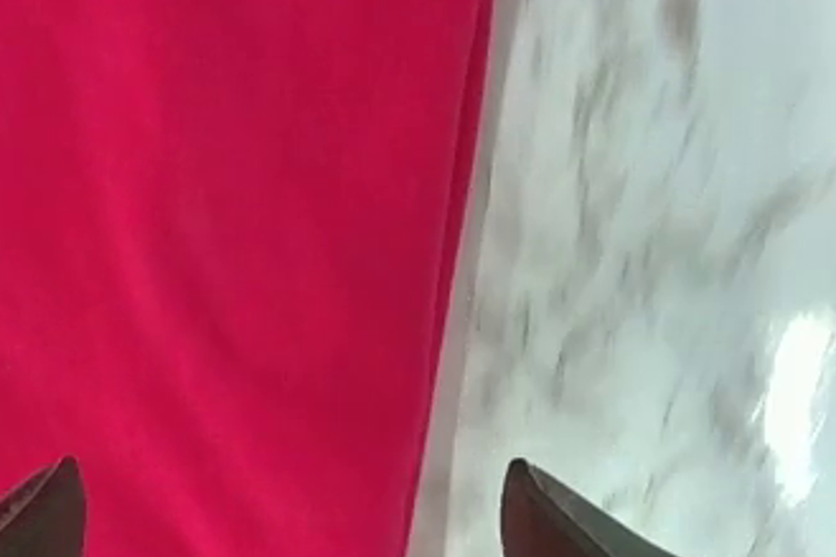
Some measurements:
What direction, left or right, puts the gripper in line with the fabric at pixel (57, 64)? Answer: left
